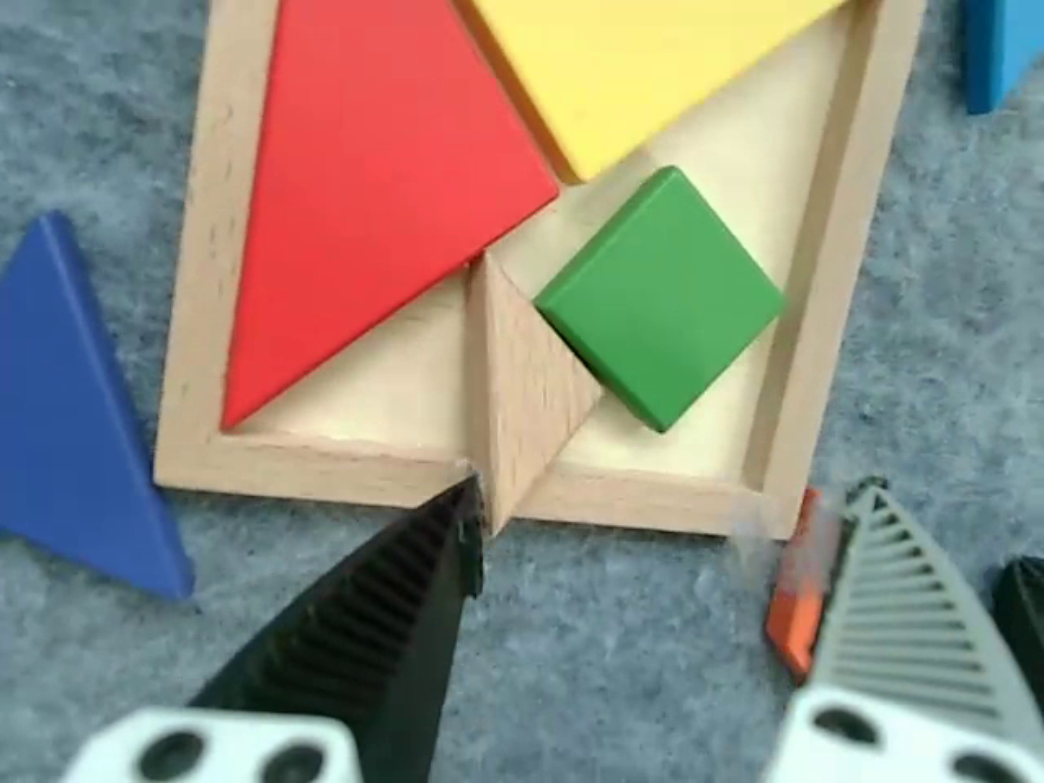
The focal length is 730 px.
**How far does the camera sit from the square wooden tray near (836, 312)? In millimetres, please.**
146 millimetres

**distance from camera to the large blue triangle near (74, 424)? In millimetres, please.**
114 millimetres

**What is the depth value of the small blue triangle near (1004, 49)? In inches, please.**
5.6 inches

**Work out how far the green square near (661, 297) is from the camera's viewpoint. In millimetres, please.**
134 millimetres

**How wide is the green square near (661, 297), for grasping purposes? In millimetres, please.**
36 millimetres

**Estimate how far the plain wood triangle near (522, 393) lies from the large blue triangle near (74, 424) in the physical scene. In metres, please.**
0.071 metres

